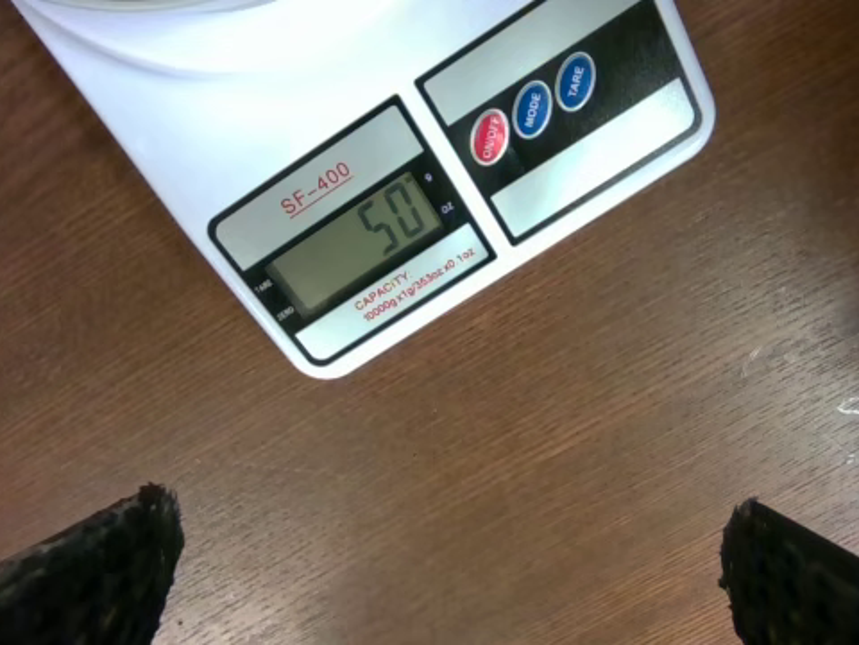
Query: Is the white scale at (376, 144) leftward or rightward of the gripper?
Result: left
Query: In the wrist camera's image, what's the vertical gap between the white scale and the gripper's pointing direction? [cm] Round it. Positive means down.
Result: -5
Query: distance from camera to the white scale? [cm] Round it.
Result: 17
